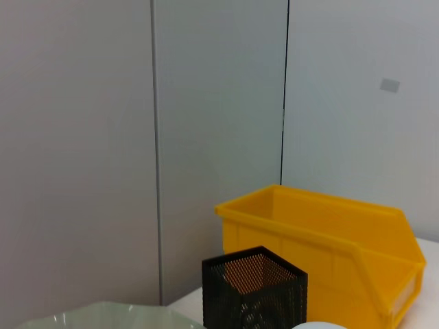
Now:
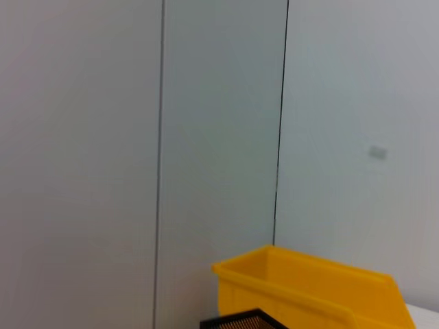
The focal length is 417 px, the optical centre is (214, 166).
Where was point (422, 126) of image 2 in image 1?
[436, 53]
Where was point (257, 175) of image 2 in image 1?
[262, 115]
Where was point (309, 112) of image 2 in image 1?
[316, 44]
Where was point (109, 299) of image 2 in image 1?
[112, 242]
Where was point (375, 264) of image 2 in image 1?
[384, 201]
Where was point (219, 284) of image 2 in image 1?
[223, 224]
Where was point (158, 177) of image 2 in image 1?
[155, 117]
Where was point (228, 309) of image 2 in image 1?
[233, 248]
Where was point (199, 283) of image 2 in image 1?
[204, 225]
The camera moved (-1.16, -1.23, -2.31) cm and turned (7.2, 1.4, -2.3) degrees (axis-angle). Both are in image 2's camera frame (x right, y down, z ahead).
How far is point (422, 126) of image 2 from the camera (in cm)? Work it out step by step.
In image 1: (436, 53)
Lens distortion: small
Without the rotation = (436, 53) rotated by (-7.2, -1.4, 2.3) degrees = (421, 117)
Shift in y = 117 - 126 = -9 px, too small to triangulate
Depth: about 74.3 cm
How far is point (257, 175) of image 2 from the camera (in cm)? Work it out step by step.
In image 1: (262, 115)
Lens distortion: small
Without the rotation = (262, 115) rotated by (-7.2, -1.4, 2.3) degrees = (252, 169)
Shift in y = 169 - 175 = -6 px, too small to triangulate
Depth: about 80.7 cm
